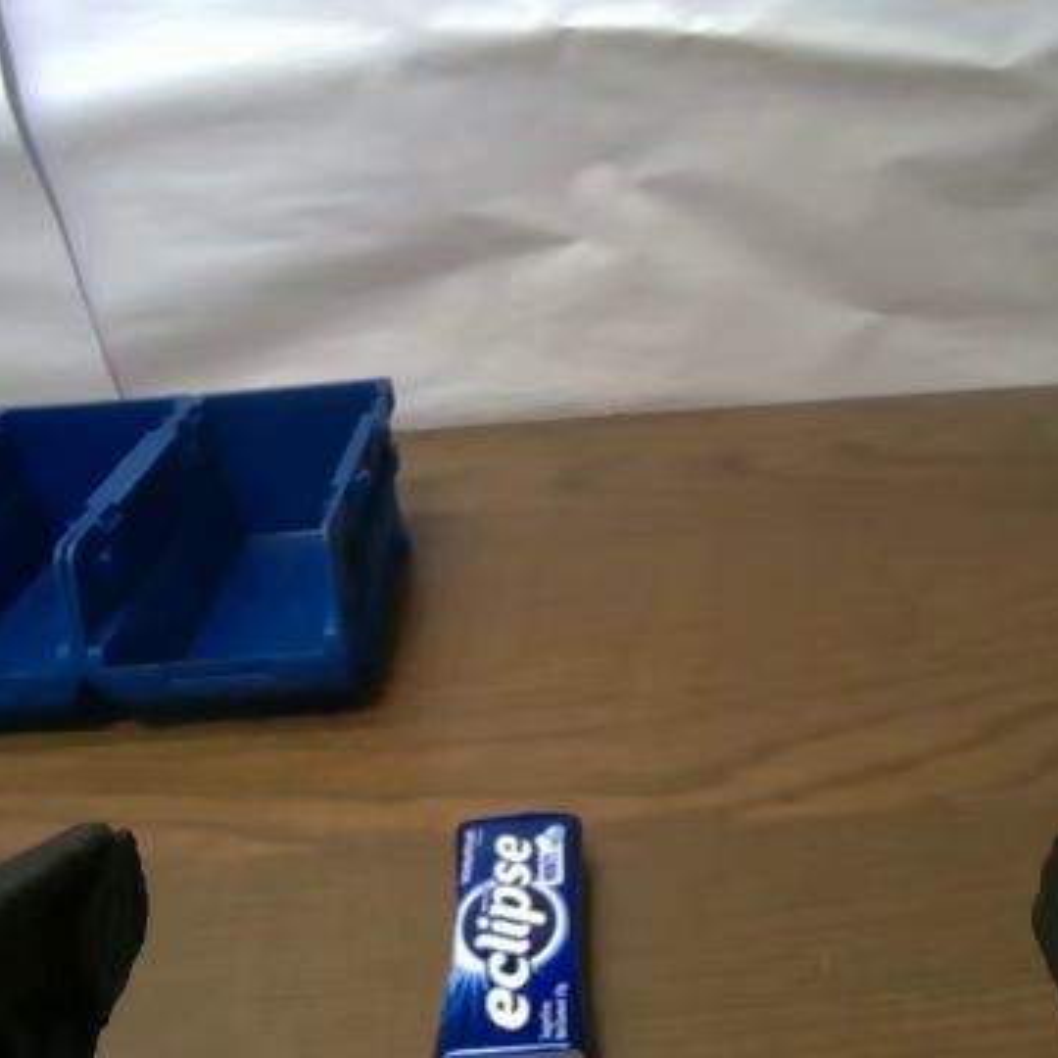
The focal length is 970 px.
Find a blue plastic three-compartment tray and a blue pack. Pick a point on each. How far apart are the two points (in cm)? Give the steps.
Blue plastic three-compartment tray: at (124, 556), depth ~ 37.8 cm
Blue pack: at (518, 968), depth ~ 25.3 cm
Difference in the image plane ~ 19.7 cm
Depth difference = 37.8 - 25.3 = 12.5 cm
Straight-line distance = sqrt(difference in the image plane**2 + depth difference**2) = sqrt(19.7**2 + 12.5**2) = 23.3 cm
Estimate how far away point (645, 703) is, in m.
0.378
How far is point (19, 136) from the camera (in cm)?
51.8
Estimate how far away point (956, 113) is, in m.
0.536
